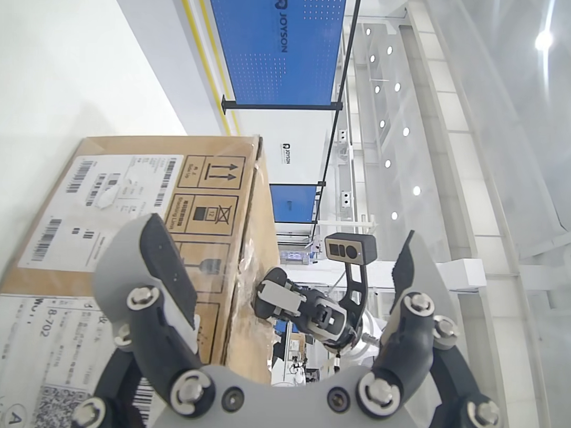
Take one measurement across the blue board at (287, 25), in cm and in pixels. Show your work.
Real size ≈ 90.8 cm
Endpoints: (217, 25), (341, 25)
Size in pixels = 341 − 217 = 124 px
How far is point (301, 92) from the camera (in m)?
2.285
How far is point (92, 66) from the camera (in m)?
0.224
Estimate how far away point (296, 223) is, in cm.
502.8
